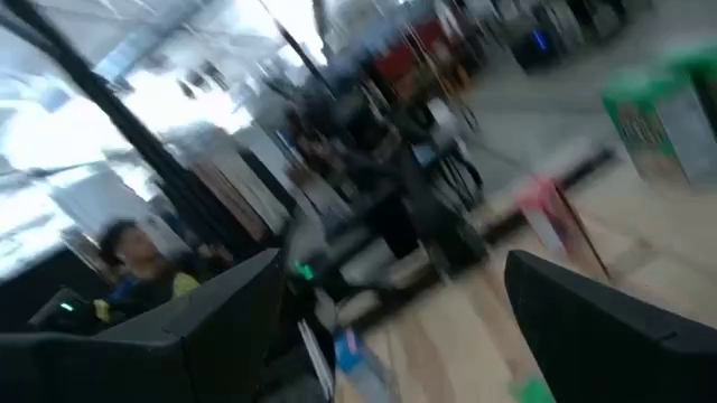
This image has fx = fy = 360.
Give the along-axis distance from the fingertip plane to the green box @ (651, 101). Answer in m. Roughly is fine.
Along where the gripper points, the separation between its tips and the green box @ (651, 101) is 0.26 metres.
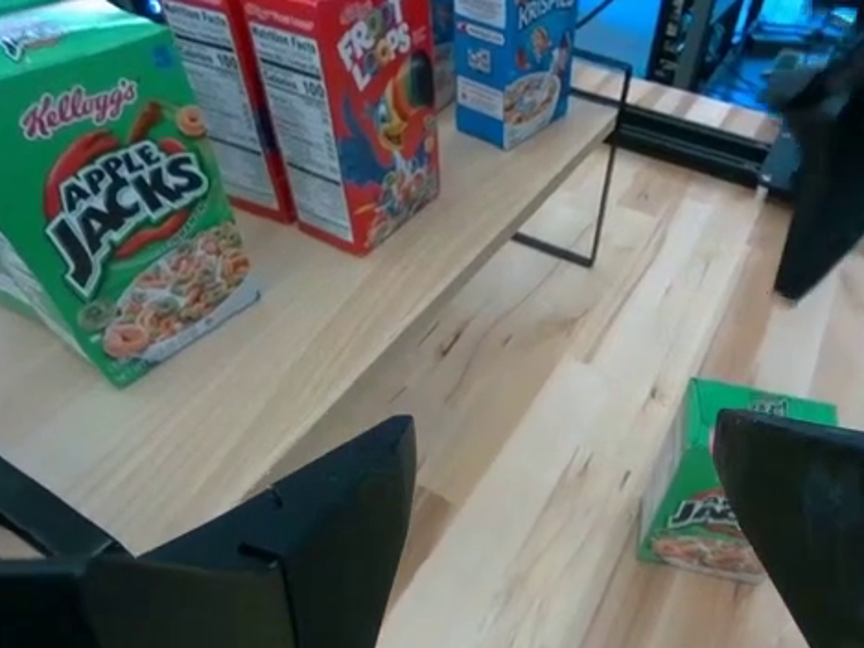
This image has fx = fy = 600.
Give the along-axis distance from the fingertip plane to the red cereal box @ (247, 157). Answer in m. Roughly is fine.
Along where the gripper points, the separation between its tips and the red cereal box @ (247, 157) is 0.21 metres.
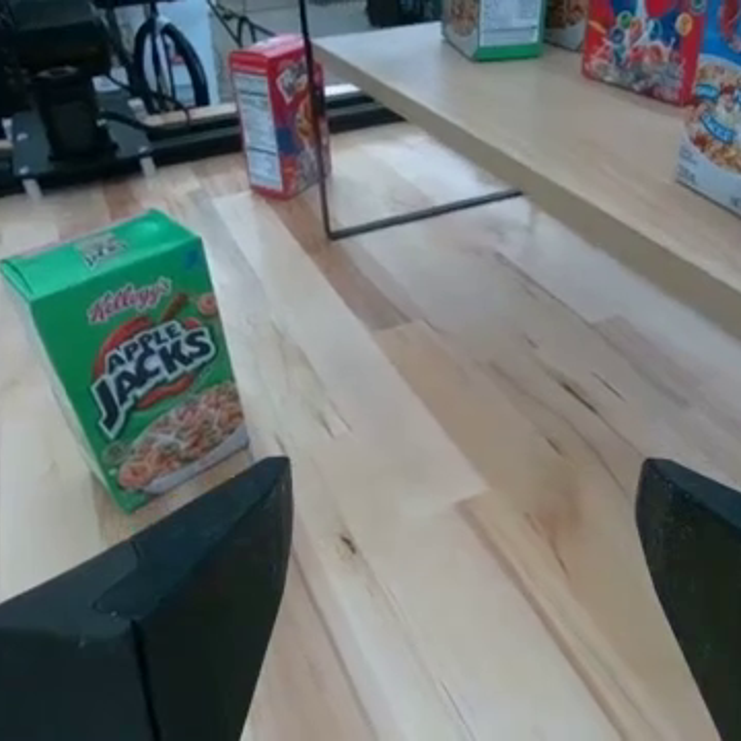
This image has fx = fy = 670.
Give the along-axis distance from the fingertip plane to the green cereal box @ (114, 289). Answer in m. Roughly is fine.
Along where the gripper points, the separation between its tips and the green cereal box @ (114, 289) is 0.16 metres.
